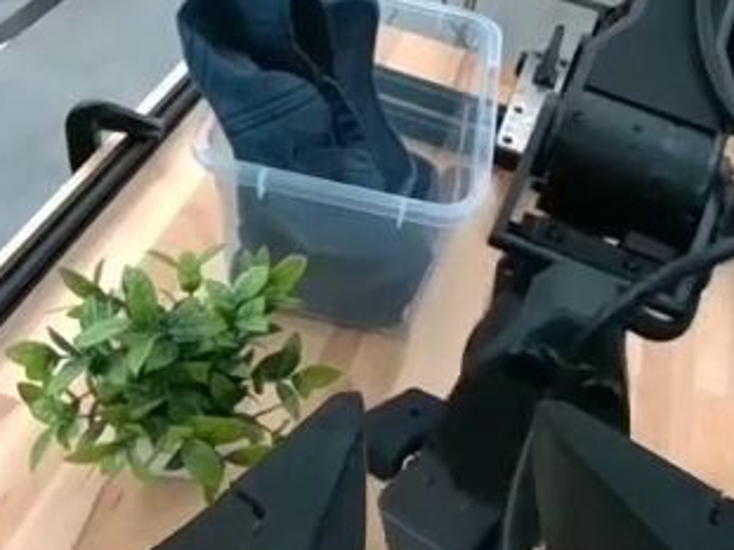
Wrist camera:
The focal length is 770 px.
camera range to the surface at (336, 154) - 51.4 centimetres
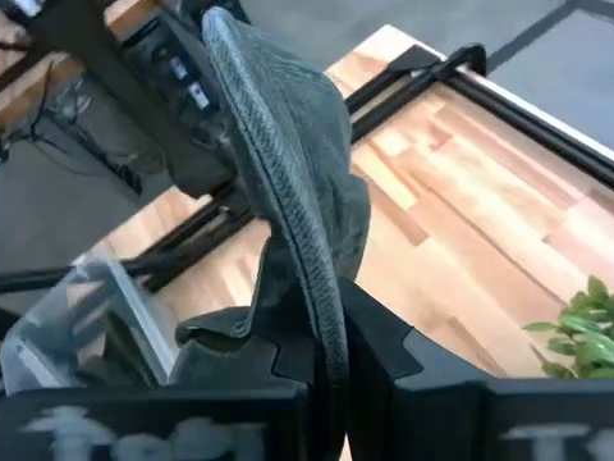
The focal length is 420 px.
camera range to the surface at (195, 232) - 67.8 centimetres
